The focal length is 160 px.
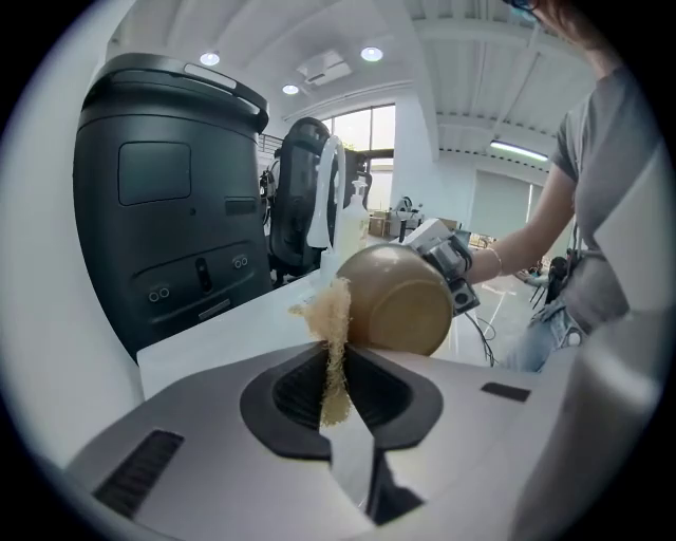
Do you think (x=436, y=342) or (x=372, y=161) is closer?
(x=436, y=342)

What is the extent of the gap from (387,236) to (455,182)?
2.312 meters

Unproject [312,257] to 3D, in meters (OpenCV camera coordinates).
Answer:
(-0.137, -0.051, 0.894)

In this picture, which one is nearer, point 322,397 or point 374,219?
point 322,397

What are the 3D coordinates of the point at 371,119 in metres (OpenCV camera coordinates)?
(1.110, -4.648, 3.919)

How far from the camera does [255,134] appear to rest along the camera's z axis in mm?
380

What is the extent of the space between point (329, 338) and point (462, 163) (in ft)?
16.543

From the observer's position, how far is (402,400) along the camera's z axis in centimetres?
5.4

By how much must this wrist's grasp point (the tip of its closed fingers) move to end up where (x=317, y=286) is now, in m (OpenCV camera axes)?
(-0.061, 0.005, 0.335)

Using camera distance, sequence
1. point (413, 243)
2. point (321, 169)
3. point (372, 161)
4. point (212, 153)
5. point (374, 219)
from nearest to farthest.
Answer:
point (321, 169) → point (413, 243) → point (212, 153) → point (374, 219) → point (372, 161)

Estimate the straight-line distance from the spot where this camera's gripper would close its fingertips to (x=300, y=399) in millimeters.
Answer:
52

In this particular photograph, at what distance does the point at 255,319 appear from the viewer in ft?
0.969

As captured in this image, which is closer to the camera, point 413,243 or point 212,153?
point 413,243

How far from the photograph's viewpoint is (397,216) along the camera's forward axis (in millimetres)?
3863

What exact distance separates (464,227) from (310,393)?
15.701 ft

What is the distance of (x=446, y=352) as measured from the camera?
10.06 inches

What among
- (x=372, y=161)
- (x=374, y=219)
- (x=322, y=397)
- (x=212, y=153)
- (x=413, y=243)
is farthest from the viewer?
(x=372, y=161)

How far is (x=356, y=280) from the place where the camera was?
108 millimetres

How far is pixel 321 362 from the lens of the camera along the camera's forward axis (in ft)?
0.307

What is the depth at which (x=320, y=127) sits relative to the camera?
648 millimetres

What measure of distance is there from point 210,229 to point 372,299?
41.6cm

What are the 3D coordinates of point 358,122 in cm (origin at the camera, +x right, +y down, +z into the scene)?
(74.3, -480.7, 418.6)

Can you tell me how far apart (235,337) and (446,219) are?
183.01 inches

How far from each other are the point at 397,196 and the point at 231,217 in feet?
14.743

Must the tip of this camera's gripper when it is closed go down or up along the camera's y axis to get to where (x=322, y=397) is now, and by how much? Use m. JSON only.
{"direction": "down", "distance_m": 0.042}

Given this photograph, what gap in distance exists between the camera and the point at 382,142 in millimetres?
4012

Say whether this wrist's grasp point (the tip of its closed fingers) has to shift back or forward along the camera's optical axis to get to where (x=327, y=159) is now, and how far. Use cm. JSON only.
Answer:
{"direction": "forward", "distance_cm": 7.7}
